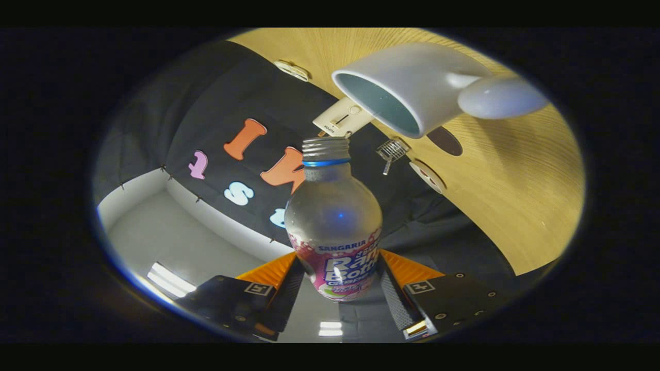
lens-to-pixel column 248, row 205 distance (cm) = 105.6
shallower of pixel column 261, row 219 and pixel column 306, row 221 = pixel column 306, row 221
pixel column 355, row 190 z-depth (cm) = 9.9
depth at pixel column 254, row 278 (cm) = 8.8
pixel column 408, row 184 depth value (cm) = 108.9
pixel column 407, row 171 camera distance (cm) = 102.5
straight-line distance pixel column 254, row 278 to pixel column 407, row 171 (cm) = 109.8
pixel column 408, row 184–pixel column 248, row 205 distance (cm) = 111.4
